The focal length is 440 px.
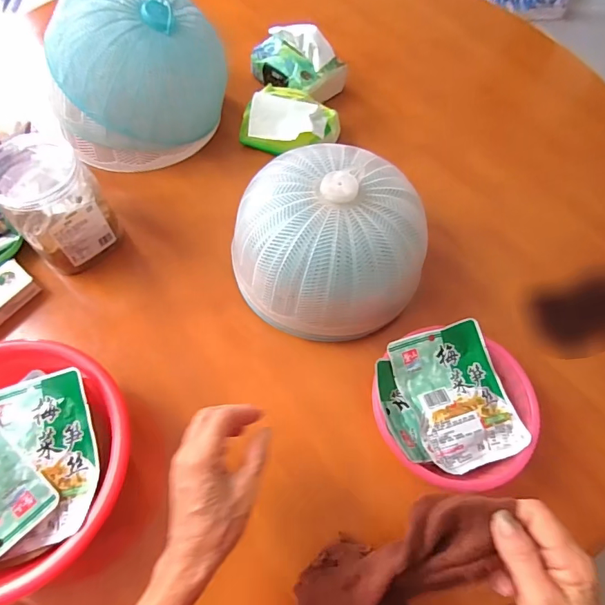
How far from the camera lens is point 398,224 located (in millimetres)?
478

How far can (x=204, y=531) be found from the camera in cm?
31.3

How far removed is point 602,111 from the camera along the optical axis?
752 mm

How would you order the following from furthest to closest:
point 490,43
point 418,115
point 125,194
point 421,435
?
point 490,43 > point 418,115 > point 125,194 > point 421,435

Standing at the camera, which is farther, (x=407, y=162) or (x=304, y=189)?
(x=407, y=162)

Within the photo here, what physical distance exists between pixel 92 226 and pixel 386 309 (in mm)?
368

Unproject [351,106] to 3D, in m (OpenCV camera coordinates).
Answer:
(0.082, -0.331, 0.741)

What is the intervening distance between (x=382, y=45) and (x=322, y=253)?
0.575 m

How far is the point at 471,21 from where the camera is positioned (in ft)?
2.779

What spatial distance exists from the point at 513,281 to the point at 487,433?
0.720 feet

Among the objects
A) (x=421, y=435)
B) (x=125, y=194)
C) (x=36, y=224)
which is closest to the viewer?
(x=421, y=435)

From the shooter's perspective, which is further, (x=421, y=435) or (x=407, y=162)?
(x=407, y=162)

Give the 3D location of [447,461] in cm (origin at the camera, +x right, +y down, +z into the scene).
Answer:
(14.9, 16.3, 45.2)

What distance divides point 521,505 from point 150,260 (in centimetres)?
50.1

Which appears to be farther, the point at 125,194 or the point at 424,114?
the point at 424,114

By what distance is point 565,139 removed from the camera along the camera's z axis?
2.357 ft

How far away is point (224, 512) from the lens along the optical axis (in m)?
0.322

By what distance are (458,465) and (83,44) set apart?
66.1 cm

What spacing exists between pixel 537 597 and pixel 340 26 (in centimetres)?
93.9

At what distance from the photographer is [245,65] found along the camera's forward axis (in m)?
0.755

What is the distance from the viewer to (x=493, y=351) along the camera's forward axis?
494 mm

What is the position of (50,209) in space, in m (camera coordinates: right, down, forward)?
(-0.290, -0.107, 0.504)

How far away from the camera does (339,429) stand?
1.611ft
